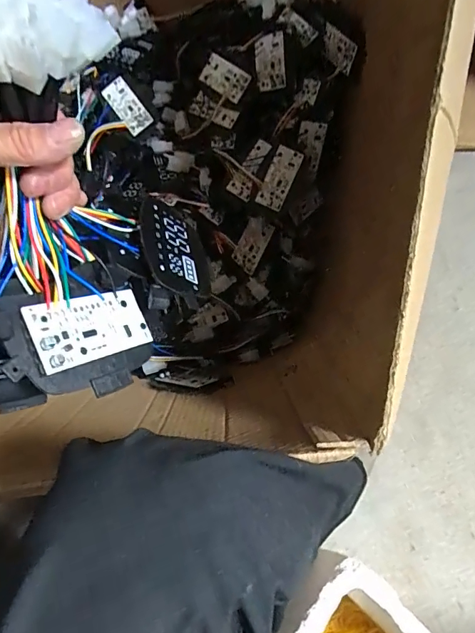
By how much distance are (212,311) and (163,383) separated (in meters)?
0.12

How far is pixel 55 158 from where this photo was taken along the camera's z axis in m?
0.24

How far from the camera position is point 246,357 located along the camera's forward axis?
62.9 cm

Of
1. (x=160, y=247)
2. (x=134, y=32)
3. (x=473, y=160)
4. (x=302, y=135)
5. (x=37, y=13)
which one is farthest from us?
(x=473, y=160)

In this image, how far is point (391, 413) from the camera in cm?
28.5

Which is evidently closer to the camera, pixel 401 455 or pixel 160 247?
pixel 160 247

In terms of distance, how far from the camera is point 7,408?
0.853 ft

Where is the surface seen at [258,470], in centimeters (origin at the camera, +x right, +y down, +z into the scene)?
(1.1, 8.2, 23.2)

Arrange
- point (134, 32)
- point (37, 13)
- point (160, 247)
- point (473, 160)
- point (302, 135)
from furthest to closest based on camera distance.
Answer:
point (473, 160) → point (134, 32) → point (302, 135) → point (160, 247) → point (37, 13)

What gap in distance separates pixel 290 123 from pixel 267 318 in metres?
0.27

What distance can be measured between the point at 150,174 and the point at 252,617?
22.75 inches

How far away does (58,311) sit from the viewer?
246mm

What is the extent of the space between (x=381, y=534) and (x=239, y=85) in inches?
26.30

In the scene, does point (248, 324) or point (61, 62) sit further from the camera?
point (248, 324)

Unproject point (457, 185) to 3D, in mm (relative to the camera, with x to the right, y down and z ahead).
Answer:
(435, -259, 862)

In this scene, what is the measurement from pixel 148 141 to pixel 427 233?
46.4cm

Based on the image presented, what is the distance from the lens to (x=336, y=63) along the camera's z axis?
574mm

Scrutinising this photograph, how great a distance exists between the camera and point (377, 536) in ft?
2.10

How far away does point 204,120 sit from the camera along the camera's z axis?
0.62 metres

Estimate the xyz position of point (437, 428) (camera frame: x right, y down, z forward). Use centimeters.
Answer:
(32.5, 18.1, 70.8)

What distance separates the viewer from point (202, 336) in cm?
61.4

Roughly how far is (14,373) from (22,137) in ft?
0.40

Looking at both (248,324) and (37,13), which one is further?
(248,324)
